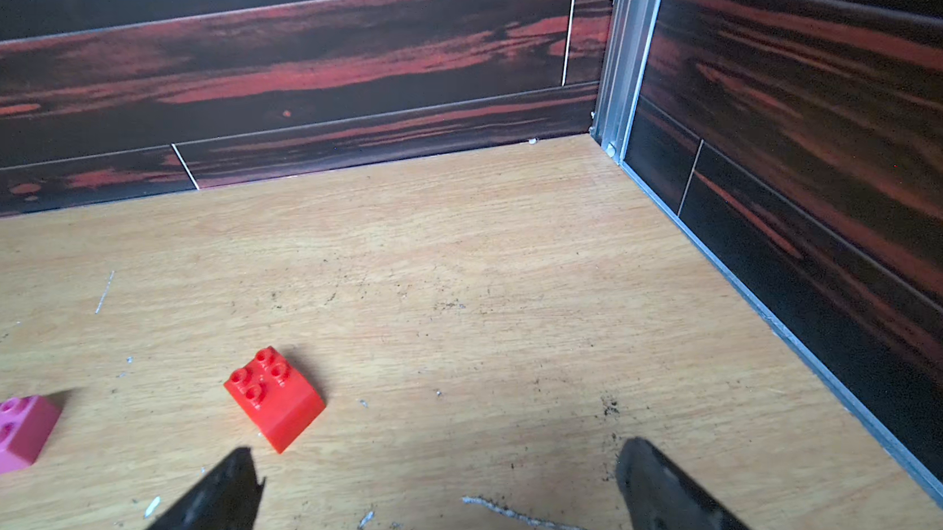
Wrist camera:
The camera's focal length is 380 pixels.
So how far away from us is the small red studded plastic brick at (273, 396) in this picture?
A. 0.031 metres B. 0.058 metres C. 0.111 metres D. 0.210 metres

D

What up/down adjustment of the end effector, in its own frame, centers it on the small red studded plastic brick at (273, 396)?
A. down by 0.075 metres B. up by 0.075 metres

A

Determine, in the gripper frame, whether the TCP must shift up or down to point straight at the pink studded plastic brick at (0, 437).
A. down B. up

A

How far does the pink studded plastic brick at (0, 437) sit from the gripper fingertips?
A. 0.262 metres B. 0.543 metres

A

